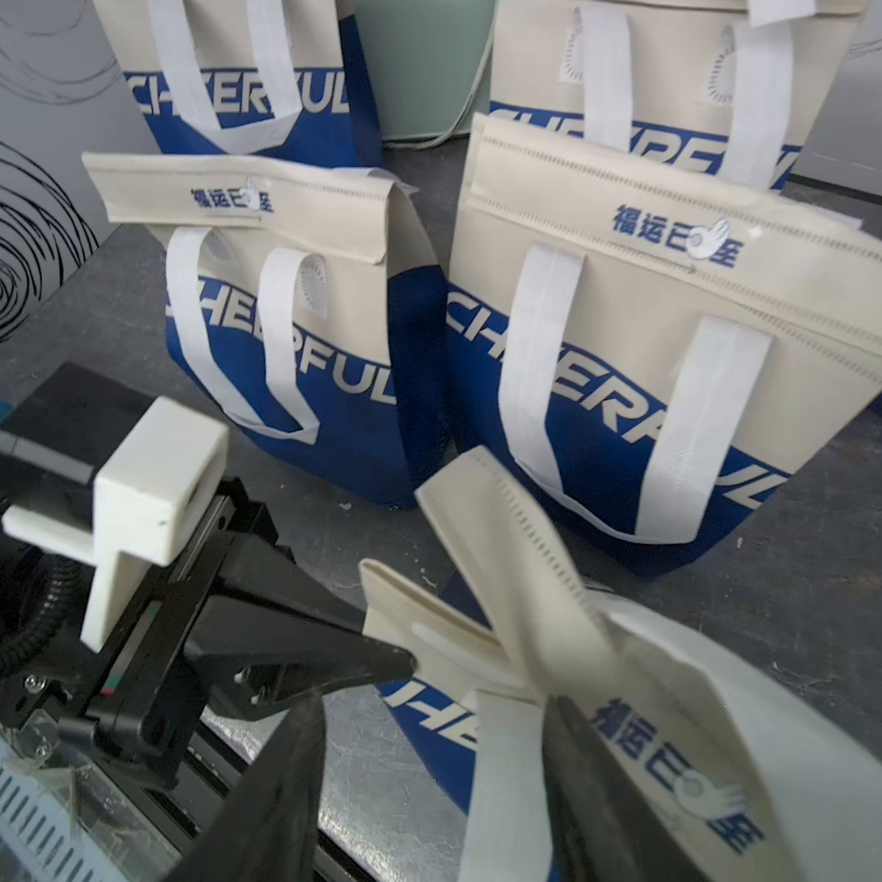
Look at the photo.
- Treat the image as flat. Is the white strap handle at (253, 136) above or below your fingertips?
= above
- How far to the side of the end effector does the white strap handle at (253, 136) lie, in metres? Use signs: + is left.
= +0.141
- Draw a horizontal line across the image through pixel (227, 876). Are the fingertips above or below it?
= above
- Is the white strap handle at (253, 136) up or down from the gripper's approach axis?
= up
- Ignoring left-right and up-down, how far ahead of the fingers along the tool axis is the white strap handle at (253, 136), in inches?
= 14.6
